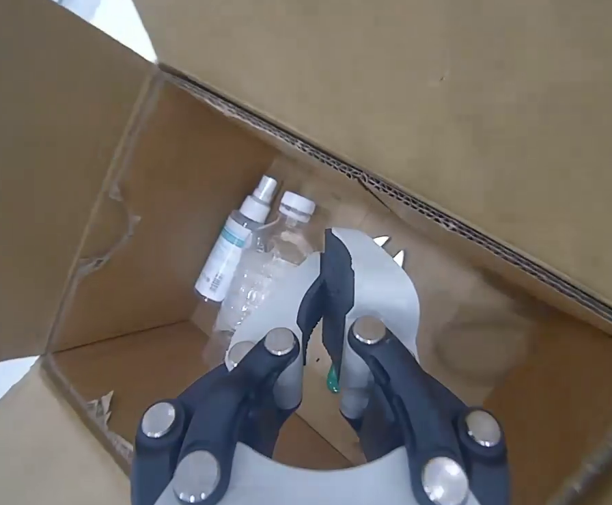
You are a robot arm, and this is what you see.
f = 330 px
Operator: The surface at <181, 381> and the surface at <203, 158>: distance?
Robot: 19.4 cm
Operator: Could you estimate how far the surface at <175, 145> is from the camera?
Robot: 23.6 cm
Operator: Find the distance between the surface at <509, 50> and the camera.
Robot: 7.0 cm
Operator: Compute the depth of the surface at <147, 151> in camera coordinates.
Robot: 22.3 cm
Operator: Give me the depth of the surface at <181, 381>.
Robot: 29.5 cm
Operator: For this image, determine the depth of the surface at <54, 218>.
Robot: 20.3 cm
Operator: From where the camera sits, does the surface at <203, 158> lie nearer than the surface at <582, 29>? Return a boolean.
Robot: false
